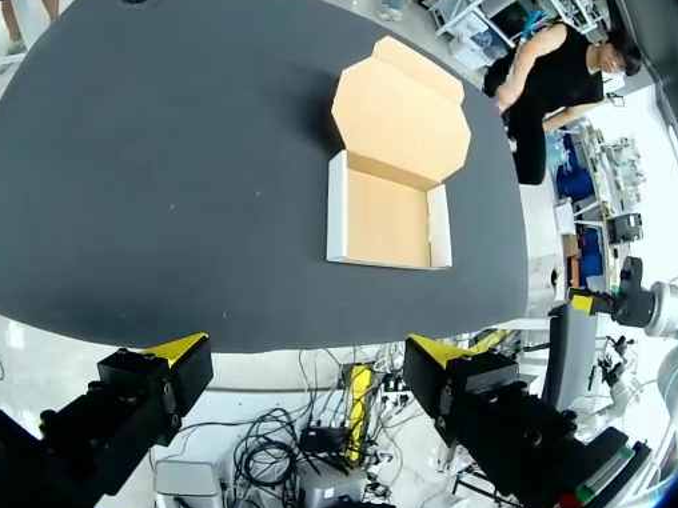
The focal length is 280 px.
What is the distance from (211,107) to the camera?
0.994ft

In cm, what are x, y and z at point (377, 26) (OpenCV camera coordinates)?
(10.8, -53.6, 50.4)

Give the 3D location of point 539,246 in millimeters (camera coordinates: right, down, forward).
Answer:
(2240, -52, 2553)

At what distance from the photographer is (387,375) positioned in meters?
1.28

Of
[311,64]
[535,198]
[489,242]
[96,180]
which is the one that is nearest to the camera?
[96,180]

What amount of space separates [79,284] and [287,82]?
15.52 inches

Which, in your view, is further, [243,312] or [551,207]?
[551,207]

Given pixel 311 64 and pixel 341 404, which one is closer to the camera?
pixel 311 64

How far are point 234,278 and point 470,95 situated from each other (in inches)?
30.63

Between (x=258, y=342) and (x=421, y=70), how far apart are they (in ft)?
1.41

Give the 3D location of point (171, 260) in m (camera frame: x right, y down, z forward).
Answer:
(-0.179, 0.009, 0.266)

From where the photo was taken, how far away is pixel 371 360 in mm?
1256

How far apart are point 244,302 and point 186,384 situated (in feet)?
0.76

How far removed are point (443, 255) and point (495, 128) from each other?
1.844 ft

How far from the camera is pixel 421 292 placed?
436mm

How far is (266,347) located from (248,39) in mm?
460

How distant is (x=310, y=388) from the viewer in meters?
1.06

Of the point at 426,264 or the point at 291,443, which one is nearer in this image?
the point at 426,264

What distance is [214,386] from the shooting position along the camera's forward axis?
886 mm

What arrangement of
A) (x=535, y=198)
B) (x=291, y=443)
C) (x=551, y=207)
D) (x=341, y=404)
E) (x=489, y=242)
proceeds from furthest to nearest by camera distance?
(x=551, y=207)
(x=535, y=198)
(x=341, y=404)
(x=291, y=443)
(x=489, y=242)

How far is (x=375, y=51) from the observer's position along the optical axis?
0.982ft

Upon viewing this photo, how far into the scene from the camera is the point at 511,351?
1.90 m

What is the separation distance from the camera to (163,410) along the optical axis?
6.2 centimetres
